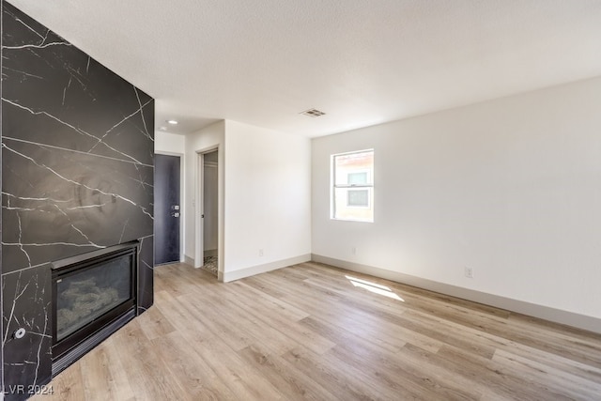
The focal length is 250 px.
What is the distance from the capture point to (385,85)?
272cm

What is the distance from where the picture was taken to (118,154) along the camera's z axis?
251 centimetres

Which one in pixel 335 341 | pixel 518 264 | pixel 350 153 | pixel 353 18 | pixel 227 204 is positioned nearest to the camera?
pixel 353 18

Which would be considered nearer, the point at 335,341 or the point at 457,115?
the point at 335,341

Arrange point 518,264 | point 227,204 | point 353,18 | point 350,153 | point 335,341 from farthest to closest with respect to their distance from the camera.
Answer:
1. point 350,153
2. point 227,204
3. point 518,264
4. point 335,341
5. point 353,18

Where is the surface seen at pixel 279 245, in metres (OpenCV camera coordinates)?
(-0.39, 0.84, 4.70)

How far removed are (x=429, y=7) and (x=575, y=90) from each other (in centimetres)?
229

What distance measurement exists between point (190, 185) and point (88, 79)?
282 cm

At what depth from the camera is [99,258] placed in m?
2.31

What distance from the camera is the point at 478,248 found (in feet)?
10.6

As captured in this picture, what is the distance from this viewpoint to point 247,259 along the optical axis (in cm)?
419

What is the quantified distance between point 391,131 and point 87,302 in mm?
4298

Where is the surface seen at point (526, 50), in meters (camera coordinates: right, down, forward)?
(1.83, -1.22, 2.05)

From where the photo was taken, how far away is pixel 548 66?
7.58 feet

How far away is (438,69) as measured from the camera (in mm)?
2383

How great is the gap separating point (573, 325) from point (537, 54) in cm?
267

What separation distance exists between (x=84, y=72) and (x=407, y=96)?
10.5 ft

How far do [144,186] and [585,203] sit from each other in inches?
184

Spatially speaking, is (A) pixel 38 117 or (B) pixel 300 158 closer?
(A) pixel 38 117

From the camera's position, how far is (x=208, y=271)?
4.47m

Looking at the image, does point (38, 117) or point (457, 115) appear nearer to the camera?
point (38, 117)

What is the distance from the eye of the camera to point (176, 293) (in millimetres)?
3477

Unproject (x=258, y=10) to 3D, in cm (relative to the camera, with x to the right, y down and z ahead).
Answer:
(-27, -122, 162)
